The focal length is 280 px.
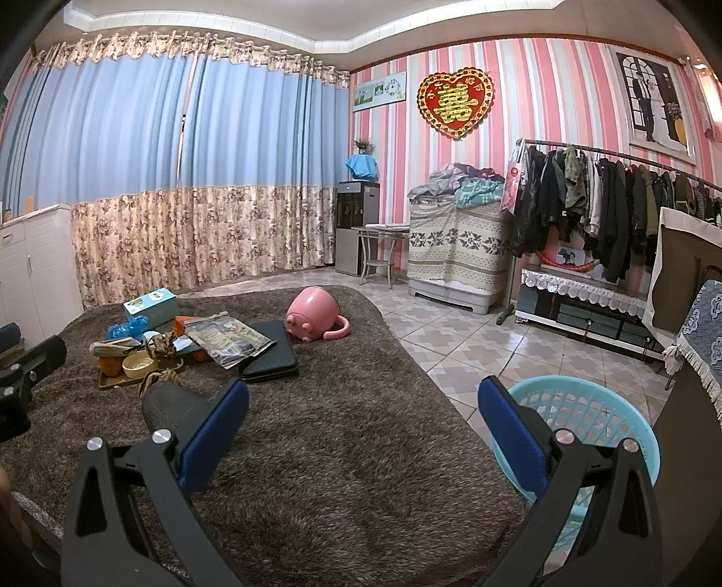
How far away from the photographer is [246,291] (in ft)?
7.57

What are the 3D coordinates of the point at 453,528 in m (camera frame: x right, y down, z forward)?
(0.070, 0.177, 0.149)

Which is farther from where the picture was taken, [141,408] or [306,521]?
[141,408]

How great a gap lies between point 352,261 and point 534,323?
192.2cm

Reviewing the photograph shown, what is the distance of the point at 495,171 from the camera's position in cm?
202.0

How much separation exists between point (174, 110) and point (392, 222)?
2499 mm

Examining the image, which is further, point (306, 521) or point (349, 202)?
point (349, 202)

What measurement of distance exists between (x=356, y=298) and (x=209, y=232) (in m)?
2.20

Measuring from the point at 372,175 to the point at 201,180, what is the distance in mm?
1752

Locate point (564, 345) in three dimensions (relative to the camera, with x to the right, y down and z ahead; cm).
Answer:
(131.6, 32.0, 144.5)

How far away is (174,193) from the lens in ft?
6.09

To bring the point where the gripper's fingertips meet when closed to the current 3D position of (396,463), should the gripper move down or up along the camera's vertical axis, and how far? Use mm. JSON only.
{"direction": "down", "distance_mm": 112}

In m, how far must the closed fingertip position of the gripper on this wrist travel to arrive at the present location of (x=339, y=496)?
0.14

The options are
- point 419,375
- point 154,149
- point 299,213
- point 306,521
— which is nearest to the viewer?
point 306,521

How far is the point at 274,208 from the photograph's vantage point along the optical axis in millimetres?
2635

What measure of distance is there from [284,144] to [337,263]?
57.60 inches

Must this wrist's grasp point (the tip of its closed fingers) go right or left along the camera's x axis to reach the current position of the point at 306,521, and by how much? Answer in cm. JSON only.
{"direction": "left", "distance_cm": 4.3}

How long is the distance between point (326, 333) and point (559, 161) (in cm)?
188.0

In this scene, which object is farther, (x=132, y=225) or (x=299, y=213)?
(x=299, y=213)

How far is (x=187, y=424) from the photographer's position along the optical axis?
6.9 cm

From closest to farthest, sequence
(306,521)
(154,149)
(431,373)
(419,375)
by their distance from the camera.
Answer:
(306,521) < (419,375) < (431,373) < (154,149)

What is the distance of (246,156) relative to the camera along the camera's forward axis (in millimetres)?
2250

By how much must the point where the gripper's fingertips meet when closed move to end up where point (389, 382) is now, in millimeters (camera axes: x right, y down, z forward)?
(33, 73, 216)

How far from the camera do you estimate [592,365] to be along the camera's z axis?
3.870 ft

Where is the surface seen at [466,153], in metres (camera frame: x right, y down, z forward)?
(0.945, -1.303, 2.165)

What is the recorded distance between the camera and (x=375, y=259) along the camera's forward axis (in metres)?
2.95

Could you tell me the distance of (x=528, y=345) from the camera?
57.90 inches
